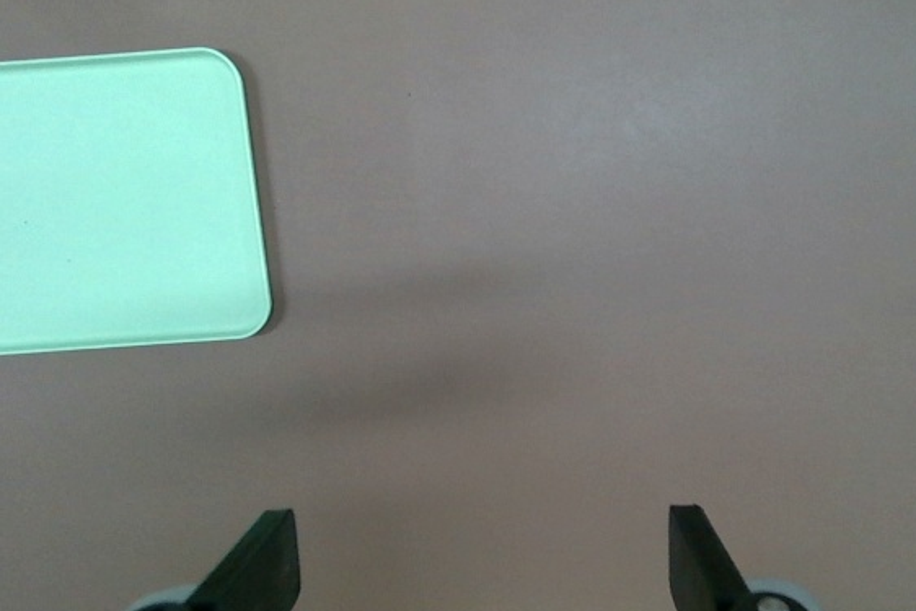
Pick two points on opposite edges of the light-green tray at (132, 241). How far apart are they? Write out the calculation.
True size ≈ 26.9 cm
Opposite edges: (116, 53), (136, 344)
Size in pixels = √((136 − 116)² + (344 − 53)²) = 292 px
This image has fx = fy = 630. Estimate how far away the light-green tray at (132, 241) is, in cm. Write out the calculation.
Distance = focal length × true size / size in pixels = 630 × 26.9 / 292 = 58.0 cm
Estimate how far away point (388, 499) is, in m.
0.63
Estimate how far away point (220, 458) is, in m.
0.62
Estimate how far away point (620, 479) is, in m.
0.62
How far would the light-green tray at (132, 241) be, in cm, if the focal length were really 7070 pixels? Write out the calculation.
Distance = focal length × true size / size in pixels = 7070 × 26.9 / 292 = 651.3 cm
